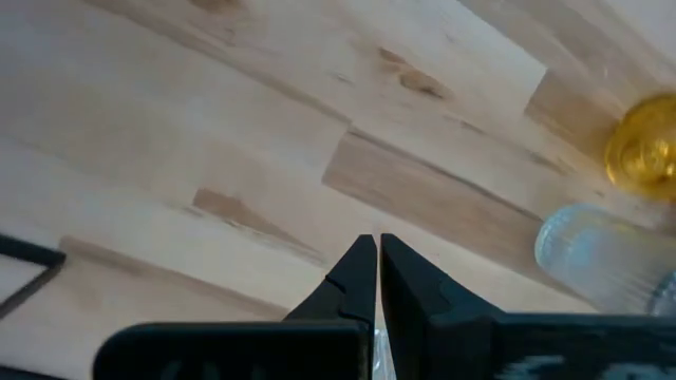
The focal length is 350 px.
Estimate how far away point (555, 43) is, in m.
0.220
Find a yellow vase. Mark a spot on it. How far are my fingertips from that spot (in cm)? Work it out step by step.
Where the fingertips would meet: pixel (377, 248), depth: about 10.9 cm
Yellow vase: pixel (641, 144), depth: about 22.9 cm
Ahead = object depth - fingertip depth = 22.9 - 10.9 = 12.0 cm
Right of the fingertips: about 18.9 cm
Down from the fingertips: about -5.0 cm
Distance = sqrt(ahead^2 + right^2 + down^2) = sqrt(12.0^2 + 18.9^2 + (-5.0)^2) = 22.9 cm
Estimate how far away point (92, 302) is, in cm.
20.6
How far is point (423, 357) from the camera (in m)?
0.063
